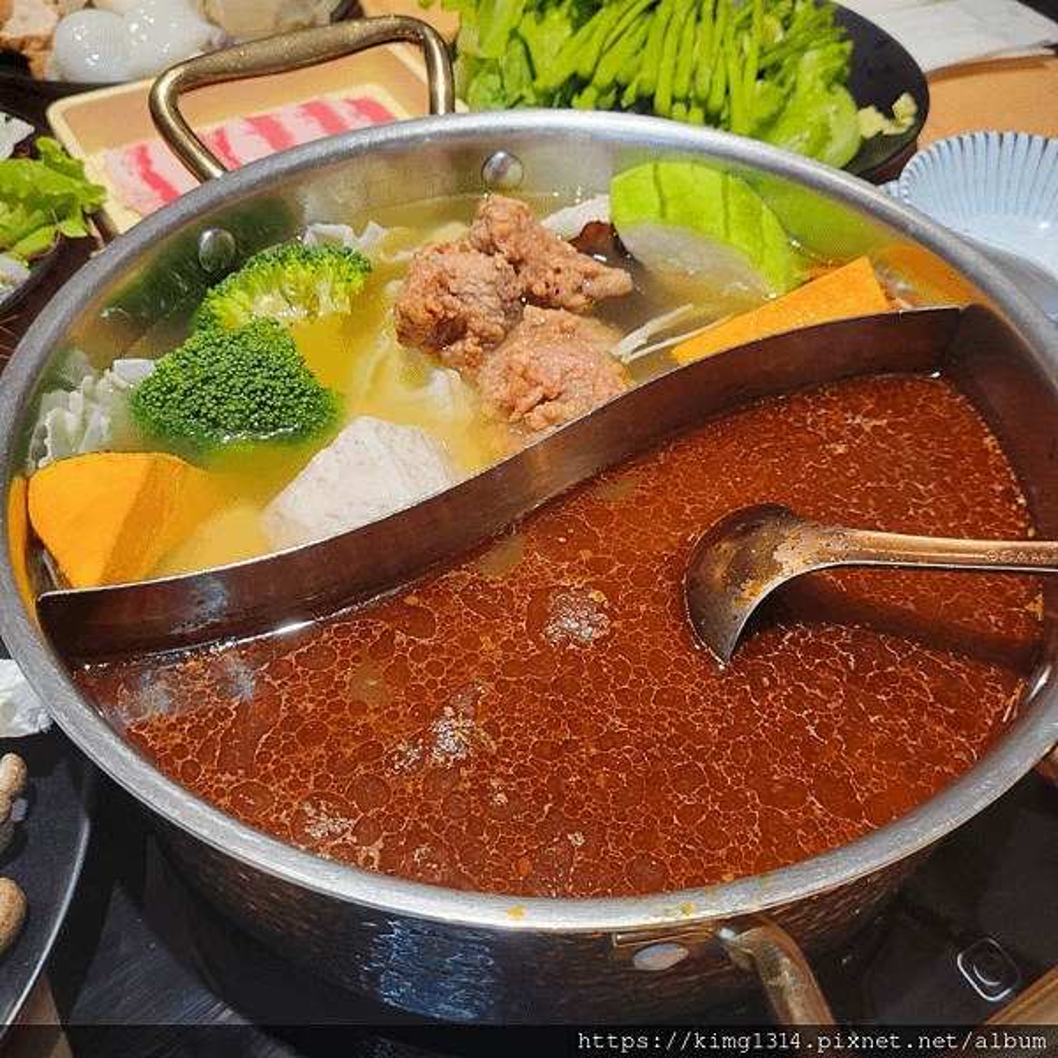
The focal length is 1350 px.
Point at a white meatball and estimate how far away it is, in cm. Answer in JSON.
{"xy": [90, 48], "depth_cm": 57.7}
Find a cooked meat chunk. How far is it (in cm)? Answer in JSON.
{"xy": [542, 258], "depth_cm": 44.6}
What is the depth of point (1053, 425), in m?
0.382
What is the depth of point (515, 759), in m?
0.332
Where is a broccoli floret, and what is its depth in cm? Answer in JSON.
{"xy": [233, 390], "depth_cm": 40.1}
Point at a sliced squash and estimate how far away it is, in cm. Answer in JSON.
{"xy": [796, 311], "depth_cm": 43.7}
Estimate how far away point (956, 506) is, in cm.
38.9
